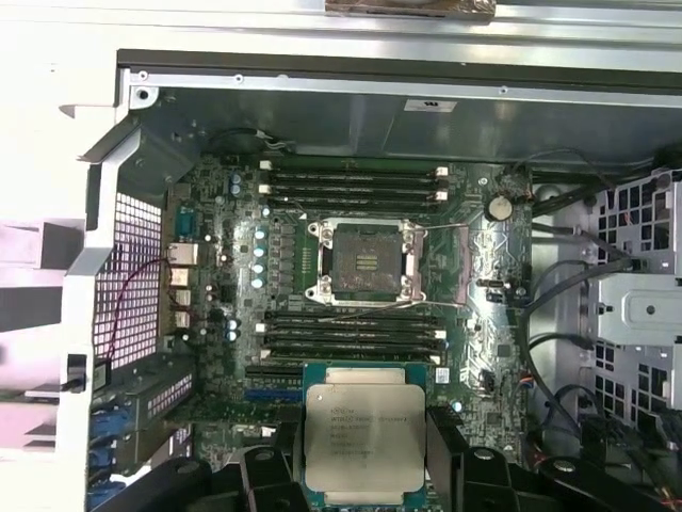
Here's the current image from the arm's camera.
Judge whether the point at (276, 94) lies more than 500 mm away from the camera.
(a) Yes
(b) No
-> (b) No
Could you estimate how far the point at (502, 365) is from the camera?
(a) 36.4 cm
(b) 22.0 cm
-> (a) 36.4 cm
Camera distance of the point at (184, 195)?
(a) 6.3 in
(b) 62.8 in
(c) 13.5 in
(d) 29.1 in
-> (c) 13.5 in
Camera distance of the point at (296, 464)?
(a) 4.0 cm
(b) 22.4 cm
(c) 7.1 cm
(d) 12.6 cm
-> (d) 12.6 cm
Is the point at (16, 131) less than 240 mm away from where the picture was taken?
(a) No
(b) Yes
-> (a) No
